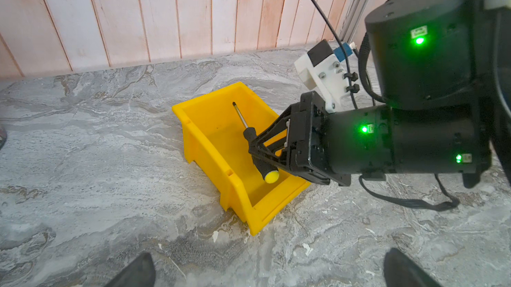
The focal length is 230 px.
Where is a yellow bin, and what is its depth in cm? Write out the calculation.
Position in the image: (267, 201)
Edges: (201, 96), (284, 206)
Size in pixels = sqrt((284 - 201)^2 + (206 - 96)^2) = 138 px
True size ≈ 18.3 cm
Depth = focal length * true size / size in pixels = 230 * 18.3 / 138 = 30.5 cm
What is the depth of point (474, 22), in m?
0.122
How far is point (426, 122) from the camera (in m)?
0.160
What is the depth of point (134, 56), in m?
0.505
